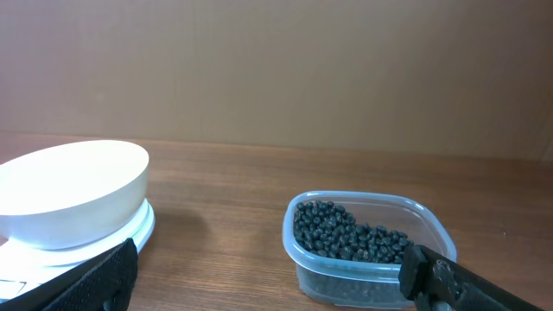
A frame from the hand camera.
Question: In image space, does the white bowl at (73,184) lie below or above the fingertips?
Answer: above

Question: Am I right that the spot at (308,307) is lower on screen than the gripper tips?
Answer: yes

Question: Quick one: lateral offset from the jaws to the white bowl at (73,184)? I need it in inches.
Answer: left by 10.6

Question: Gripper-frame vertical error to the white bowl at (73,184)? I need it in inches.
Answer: down by 4.7

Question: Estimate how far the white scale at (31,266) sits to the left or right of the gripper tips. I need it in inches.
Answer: left by 9.8

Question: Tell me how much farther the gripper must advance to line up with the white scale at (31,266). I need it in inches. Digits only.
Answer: 5.4

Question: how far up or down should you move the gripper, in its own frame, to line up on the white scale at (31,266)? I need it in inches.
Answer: down by 6.0

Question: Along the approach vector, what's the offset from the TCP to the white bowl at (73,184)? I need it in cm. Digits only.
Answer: 25.0

